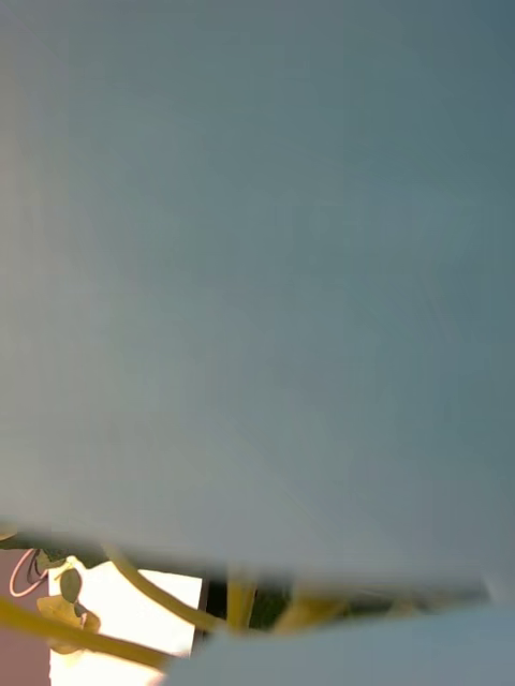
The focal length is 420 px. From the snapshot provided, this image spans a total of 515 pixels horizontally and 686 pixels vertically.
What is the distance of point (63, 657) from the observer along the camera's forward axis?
517 mm
